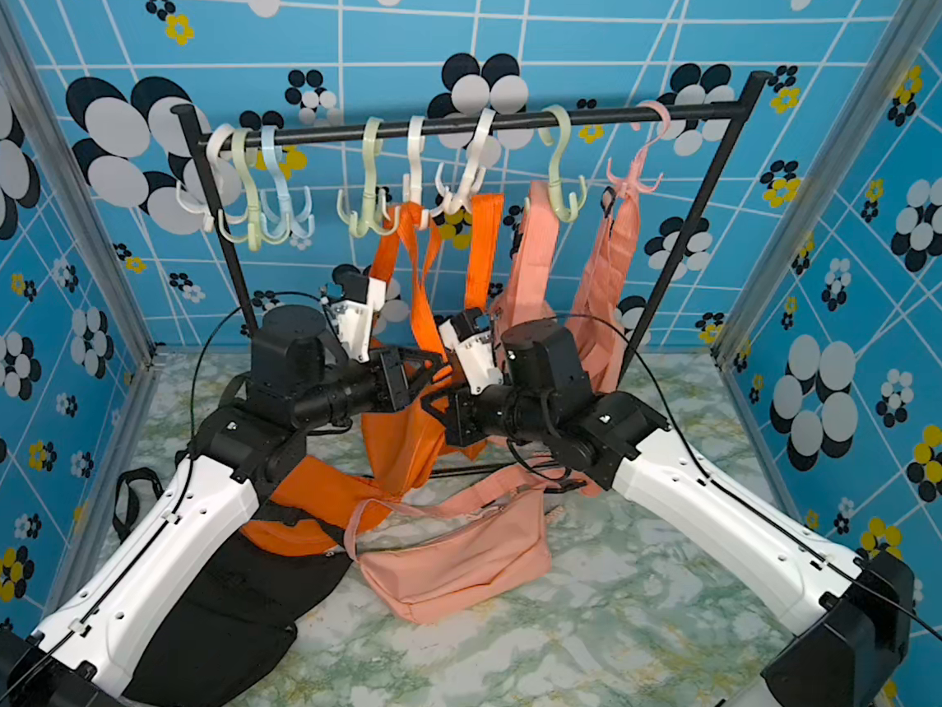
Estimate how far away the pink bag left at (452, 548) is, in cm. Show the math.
Actual span ≈ 28.7 cm
Edges: (356, 568), (547, 528)
Span in pixels = √((547 − 356)² + (568 − 528)²) = 195 px
Focal length ≈ 610 px
Distance from the camera = focal length × actual span / span in pixels = 610 × 28.7 / 195 = 89.8 cm
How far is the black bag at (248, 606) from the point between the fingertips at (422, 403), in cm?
40.4
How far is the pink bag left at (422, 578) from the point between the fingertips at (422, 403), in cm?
27.7
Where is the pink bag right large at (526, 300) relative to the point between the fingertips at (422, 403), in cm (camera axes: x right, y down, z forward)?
13.6, -13.3, 2.4
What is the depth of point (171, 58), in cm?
84.7
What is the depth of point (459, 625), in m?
0.878
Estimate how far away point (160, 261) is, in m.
1.109
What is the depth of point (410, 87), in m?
0.886
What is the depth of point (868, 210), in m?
0.893
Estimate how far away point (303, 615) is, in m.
0.892
